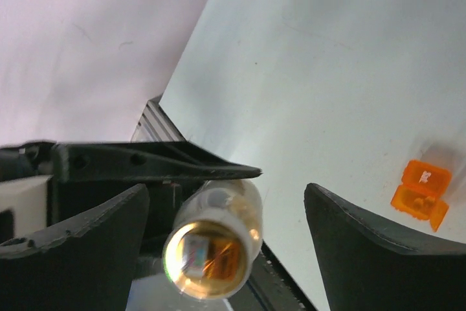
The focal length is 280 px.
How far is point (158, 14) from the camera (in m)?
0.644
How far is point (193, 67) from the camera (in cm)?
64.4
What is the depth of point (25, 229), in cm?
16.1
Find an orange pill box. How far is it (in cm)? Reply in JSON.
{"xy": [426, 178], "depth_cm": 29.1}
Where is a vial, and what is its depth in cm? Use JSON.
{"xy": [212, 245], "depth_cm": 12.4}
